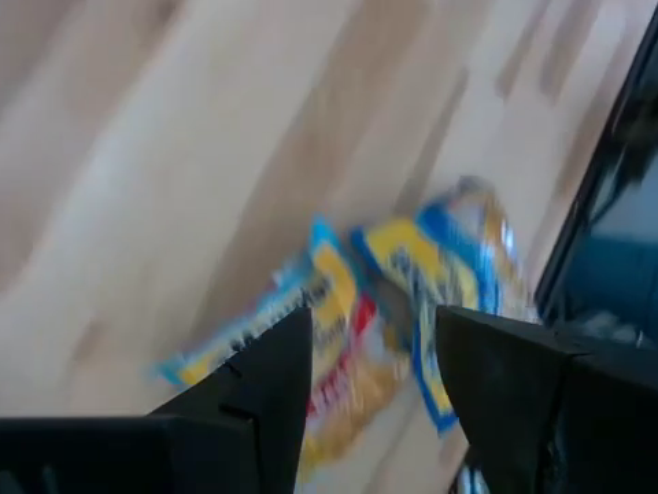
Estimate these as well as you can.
How far is the spot at pixel column 355, row 408 from me, looking through this camera? I need it in centimetres.
=> 25.7 centimeters
The spot at pixel column 161, row 386 and the spot at pixel column 211, row 438: which is further from the camera?
=> The spot at pixel column 161, row 386
Does the gap between the lens and the spot at pixel column 542, row 85 exceed 20 centimeters?
=> Yes
Could you estimate how far the spot at pixel column 181, row 91 is from the camera? I need it in centimetres.
=> 25.8 centimeters
